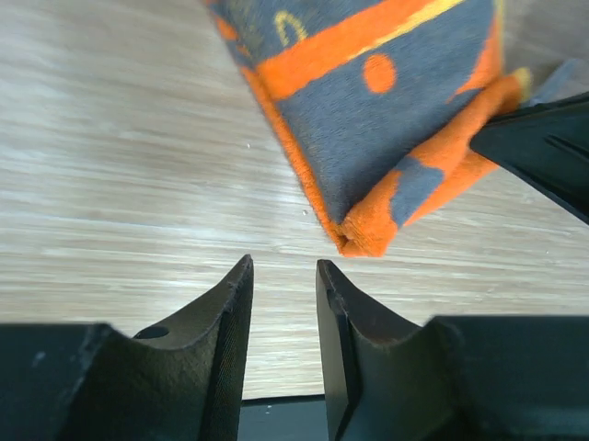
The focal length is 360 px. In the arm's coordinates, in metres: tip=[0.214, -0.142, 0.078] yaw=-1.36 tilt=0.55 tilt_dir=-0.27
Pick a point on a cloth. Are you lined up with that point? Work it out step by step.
Cloth: pixel (375, 91)
Spot straight below the gripper: (255, 210)
Offset right in the picture ≈ 0.062 m
Offset up in the picture ≈ 0.066 m
Picture right, in the arm's axes = (cos(yaw), sin(yaw)) = (cos(-1.36), sin(-1.36)) = (0.209, -0.978)
Picture up, in the arm's axes = (-sin(yaw), cos(yaw)) = (0.978, 0.209)
Move = offset right × picture right + offset up × picture up = 0.062 × (0.209, -0.978) + 0.066 × (0.978, 0.209) = (0.078, -0.047) m
Target = tip + move = (0.214, -0.142) + (0.078, -0.047) = (0.292, -0.189) m
Distance to move = √(0.078² + (-0.047)²) = 0.091 m
Lined up (within 0.02 m)? 0.091 ≥ 0.02, so no
